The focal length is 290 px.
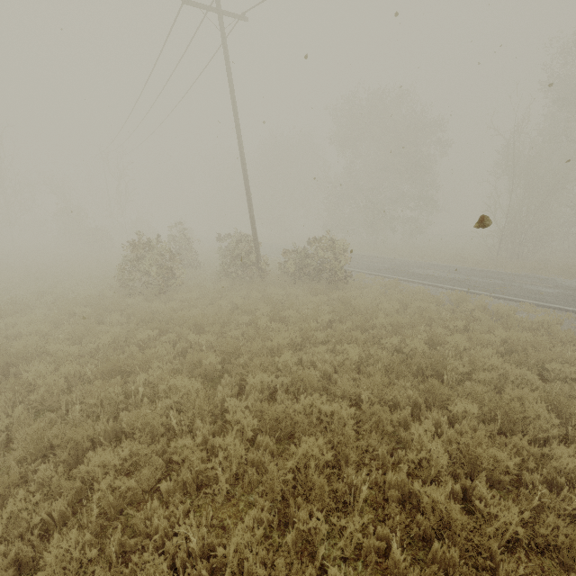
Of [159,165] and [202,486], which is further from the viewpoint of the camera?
[159,165]

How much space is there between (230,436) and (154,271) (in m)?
9.73

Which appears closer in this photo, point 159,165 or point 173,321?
point 173,321

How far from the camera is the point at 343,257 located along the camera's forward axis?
1477 cm

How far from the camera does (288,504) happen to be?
3.92 metres

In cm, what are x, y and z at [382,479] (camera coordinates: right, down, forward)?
(140, 282, 424)

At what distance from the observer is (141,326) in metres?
9.41

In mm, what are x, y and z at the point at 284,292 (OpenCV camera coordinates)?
(-143, 225, 13086)

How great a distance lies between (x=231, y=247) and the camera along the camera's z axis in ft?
52.1

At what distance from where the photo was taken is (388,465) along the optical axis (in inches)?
172

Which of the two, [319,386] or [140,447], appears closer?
[140,447]

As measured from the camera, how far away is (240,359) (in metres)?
7.11

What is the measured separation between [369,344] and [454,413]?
2.79 meters

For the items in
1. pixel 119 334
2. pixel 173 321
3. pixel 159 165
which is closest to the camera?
pixel 119 334

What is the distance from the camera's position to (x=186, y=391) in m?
5.79

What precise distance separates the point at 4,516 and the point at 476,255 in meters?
31.4

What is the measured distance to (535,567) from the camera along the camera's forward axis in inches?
108

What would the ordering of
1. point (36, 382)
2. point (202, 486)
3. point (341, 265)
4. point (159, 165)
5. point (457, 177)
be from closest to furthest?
point (202, 486), point (36, 382), point (341, 265), point (457, 177), point (159, 165)

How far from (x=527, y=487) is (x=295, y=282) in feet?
38.1

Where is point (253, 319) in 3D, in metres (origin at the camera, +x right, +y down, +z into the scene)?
(-1.12, 1.03, 9.33)

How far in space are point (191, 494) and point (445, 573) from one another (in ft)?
10.5

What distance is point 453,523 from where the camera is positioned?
322cm
